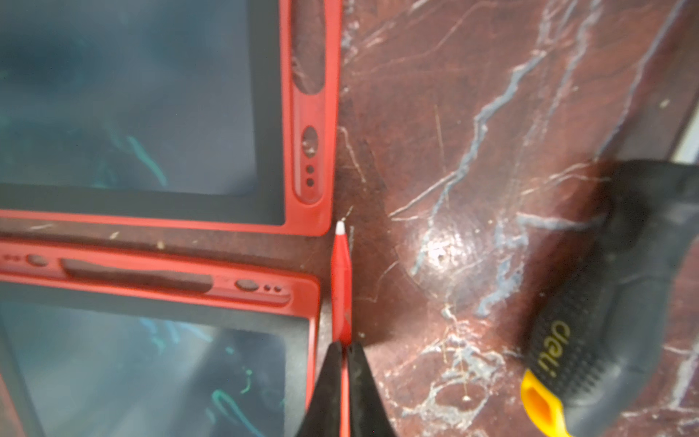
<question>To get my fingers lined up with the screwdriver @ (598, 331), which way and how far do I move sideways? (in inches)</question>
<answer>right by 2.8in</answer>
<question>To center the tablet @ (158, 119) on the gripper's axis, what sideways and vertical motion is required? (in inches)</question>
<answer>left by 2.3in, up by 3.1in</answer>
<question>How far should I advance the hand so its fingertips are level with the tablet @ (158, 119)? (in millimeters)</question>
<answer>17mm</answer>
